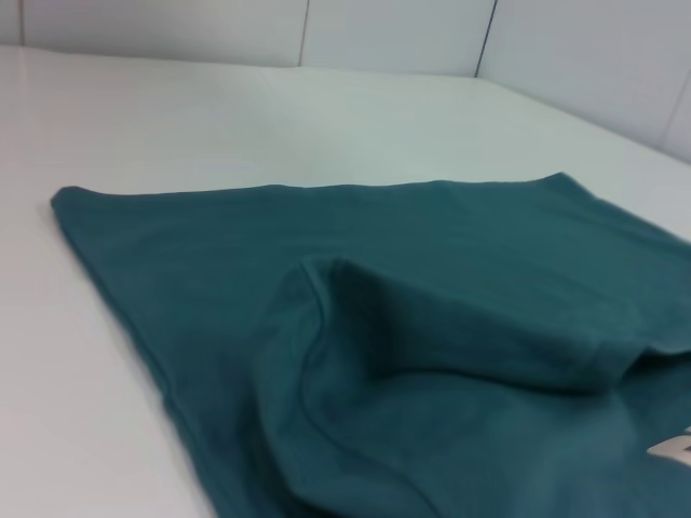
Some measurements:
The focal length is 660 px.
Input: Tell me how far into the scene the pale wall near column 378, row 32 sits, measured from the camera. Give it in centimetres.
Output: 108.0
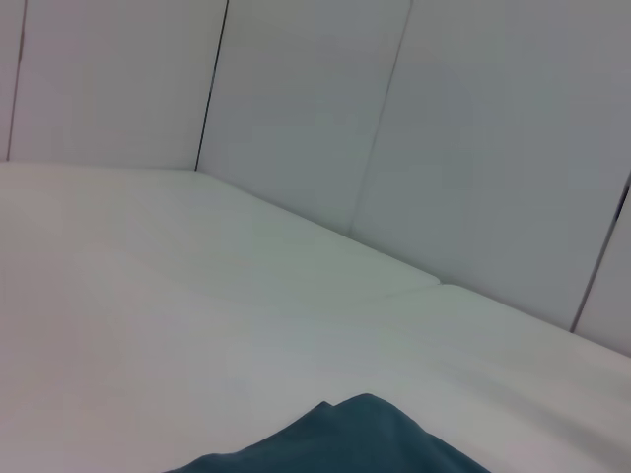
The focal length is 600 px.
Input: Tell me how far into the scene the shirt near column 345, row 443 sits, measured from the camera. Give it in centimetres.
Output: 41.6
